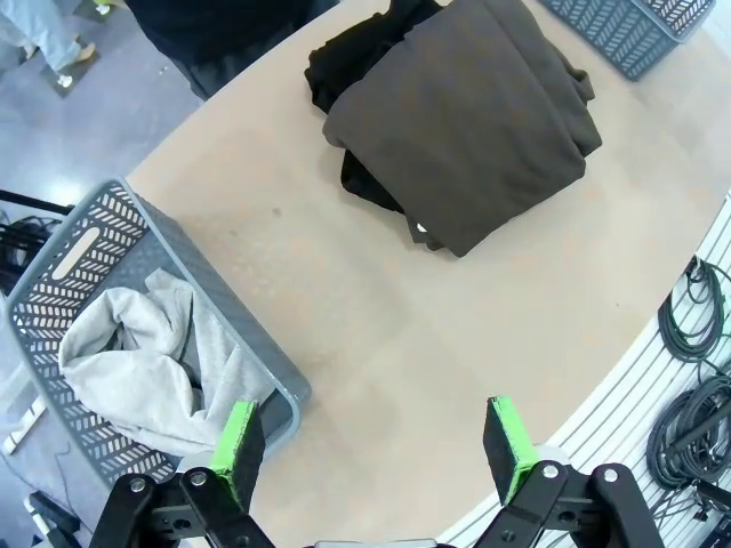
the spot at (291,394) camera distance - 0.33 metres
the black garment near (355,51) depth (from camera) - 0.39 metres
the spot at (470,338) z distance from camera - 0.44 metres
camera-to-spot at (260,375) distance - 0.39 metres
true distance the spot at (91,112) to the black garment near (355,51) - 1.71 metres
the spot at (470,338) to the spot at (299,80) straight line - 0.38 metres
the spot at (103,362) z distance from camera - 0.35 metres
